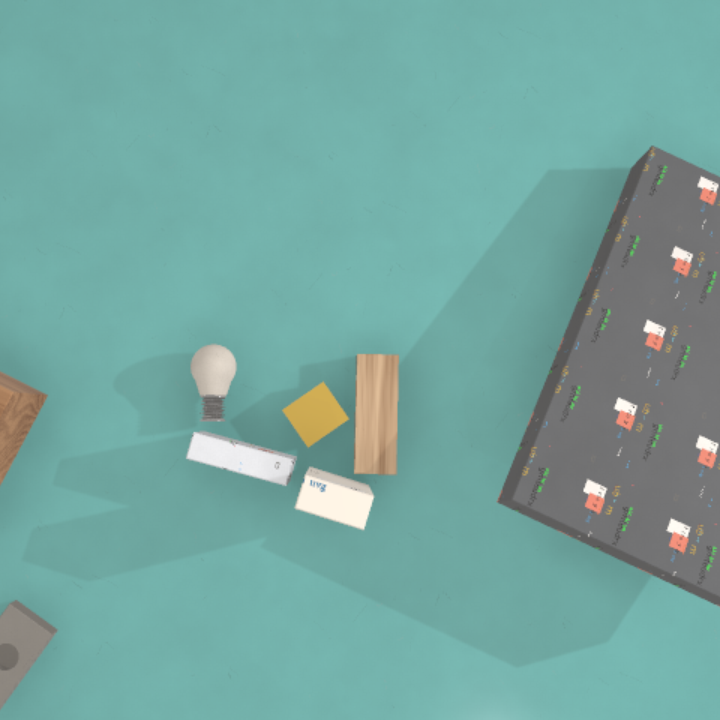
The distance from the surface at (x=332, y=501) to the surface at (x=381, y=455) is 7.2 cm.
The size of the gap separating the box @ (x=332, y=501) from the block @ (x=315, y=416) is 1.3 cm.
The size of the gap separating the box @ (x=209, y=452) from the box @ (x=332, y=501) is 1.0 cm.
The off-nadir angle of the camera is 5°.
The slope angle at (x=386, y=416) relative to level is 0°.
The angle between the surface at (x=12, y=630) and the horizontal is 0°.
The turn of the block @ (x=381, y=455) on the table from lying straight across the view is 89°.
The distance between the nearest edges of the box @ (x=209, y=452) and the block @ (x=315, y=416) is 1.0 cm.
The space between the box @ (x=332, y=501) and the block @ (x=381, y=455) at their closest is 0.5 cm.
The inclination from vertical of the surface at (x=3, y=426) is 1°.
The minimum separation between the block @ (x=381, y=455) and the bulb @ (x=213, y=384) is 7.9 cm.
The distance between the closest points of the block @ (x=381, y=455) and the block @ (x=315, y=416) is 0.4 cm.
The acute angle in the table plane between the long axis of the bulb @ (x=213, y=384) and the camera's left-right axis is 90°.
